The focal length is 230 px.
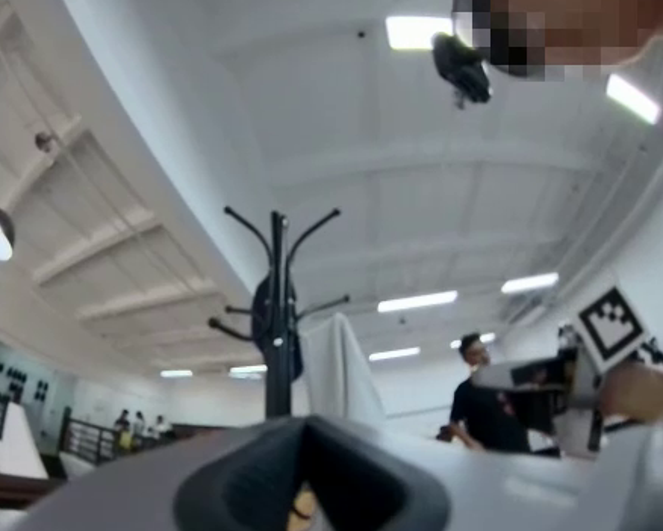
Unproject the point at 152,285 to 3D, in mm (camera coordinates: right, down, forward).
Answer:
(-3313, 262, 3475)

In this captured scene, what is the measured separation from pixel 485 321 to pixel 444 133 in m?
5.330

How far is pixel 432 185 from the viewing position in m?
2.894

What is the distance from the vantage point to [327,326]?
40.0 centimetres

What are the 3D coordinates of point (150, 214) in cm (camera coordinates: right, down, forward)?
(-236.1, -77.9, 250.4)

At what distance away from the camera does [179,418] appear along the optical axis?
15.205 ft

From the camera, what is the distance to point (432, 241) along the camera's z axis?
3.661 meters

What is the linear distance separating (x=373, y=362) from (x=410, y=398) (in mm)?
1420

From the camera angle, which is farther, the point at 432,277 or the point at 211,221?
the point at 432,277

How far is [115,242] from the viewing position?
2.552 metres

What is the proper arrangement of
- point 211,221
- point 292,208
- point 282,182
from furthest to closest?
point 292,208 → point 282,182 → point 211,221

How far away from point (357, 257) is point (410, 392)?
163.81 inches

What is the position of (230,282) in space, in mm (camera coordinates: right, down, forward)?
(-679, 101, 1448)

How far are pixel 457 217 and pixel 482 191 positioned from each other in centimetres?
51.1

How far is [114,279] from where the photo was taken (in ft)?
10.333

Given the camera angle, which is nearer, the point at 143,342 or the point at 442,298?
the point at 442,298

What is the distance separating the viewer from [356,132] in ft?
7.679

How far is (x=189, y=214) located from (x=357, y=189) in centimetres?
221.9

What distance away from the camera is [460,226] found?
346.7 cm

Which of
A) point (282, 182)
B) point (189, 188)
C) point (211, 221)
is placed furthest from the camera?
point (282, 182)

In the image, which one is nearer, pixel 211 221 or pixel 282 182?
pixel 211 221

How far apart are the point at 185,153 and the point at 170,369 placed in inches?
260.27

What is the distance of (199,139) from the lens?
121.0cm
